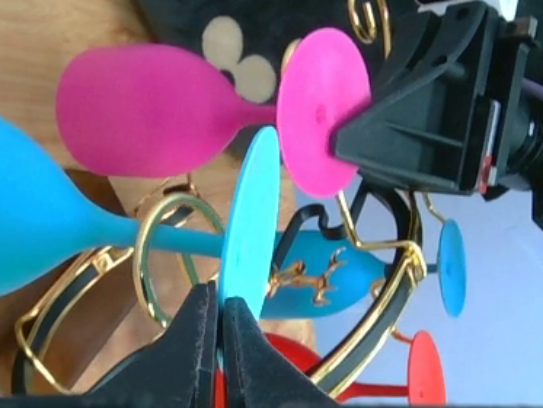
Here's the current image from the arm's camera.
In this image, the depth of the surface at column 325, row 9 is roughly 51.9 cm.
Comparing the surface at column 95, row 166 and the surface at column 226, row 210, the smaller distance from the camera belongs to the surface at column 95, row 166.
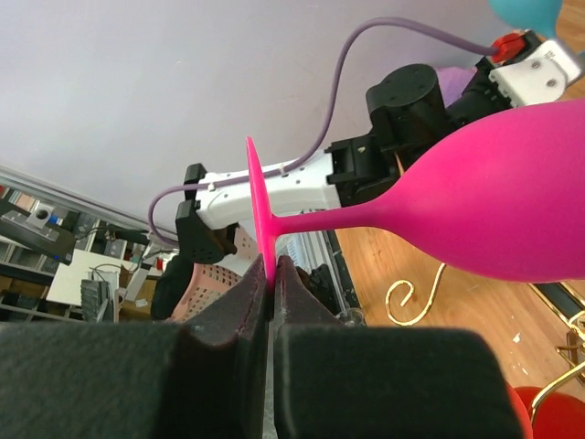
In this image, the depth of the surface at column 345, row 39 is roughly 70.5 cm.
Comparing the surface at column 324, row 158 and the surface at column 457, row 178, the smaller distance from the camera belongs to the surface at column 457, row 178.
